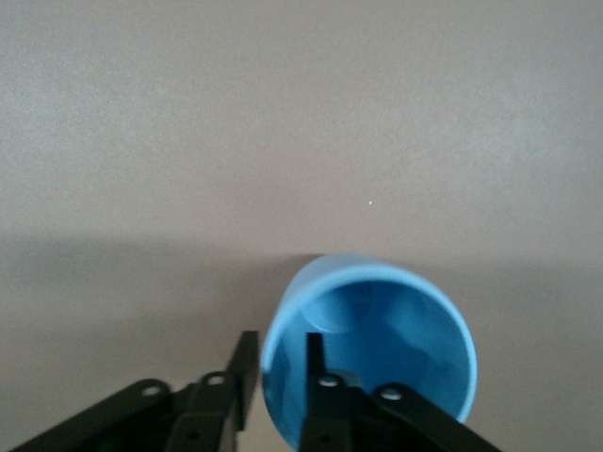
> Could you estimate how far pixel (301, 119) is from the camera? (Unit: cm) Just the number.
22
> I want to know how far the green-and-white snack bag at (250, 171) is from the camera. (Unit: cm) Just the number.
Not in the image.
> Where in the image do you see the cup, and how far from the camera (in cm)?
(396, 330), 20 cm
